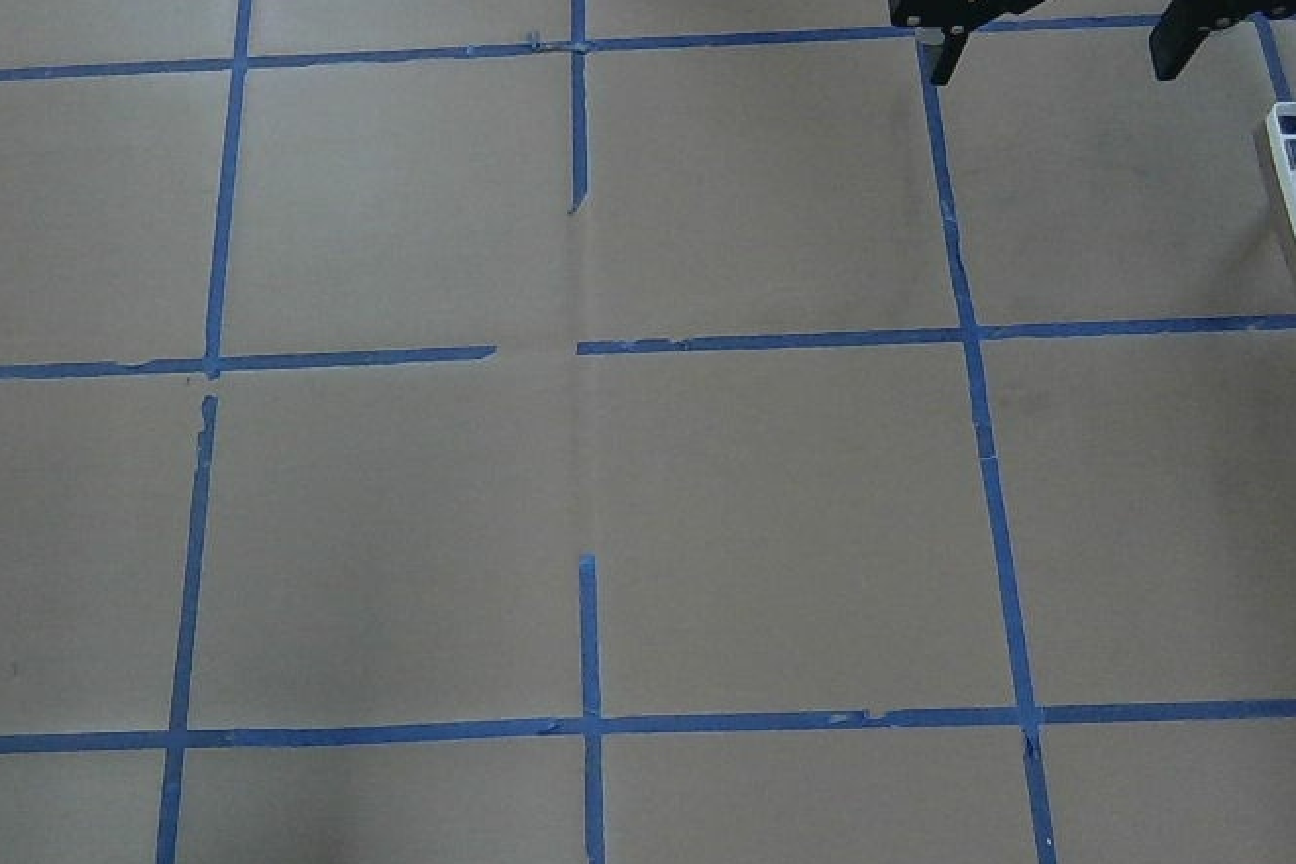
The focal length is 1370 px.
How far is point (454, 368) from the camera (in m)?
0.882
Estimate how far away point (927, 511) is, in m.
0.829
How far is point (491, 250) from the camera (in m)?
0.916
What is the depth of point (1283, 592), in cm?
79.7
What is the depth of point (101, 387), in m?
0.891
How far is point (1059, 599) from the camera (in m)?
0.800
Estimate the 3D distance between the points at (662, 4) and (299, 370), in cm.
37.3
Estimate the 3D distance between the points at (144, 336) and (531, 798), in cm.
39.0
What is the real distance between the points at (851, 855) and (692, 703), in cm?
11.7
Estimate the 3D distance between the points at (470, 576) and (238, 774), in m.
0.173
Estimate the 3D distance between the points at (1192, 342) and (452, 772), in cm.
52.8
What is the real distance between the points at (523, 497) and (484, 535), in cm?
3.3
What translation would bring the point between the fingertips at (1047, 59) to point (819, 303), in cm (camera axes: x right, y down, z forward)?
-2.9, 8.3, 32.9
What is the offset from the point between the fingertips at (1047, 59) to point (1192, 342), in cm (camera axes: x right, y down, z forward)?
20.1, 10.9, 30.5
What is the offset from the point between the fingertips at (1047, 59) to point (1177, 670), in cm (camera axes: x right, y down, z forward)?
15.3, 29.7, 22.0
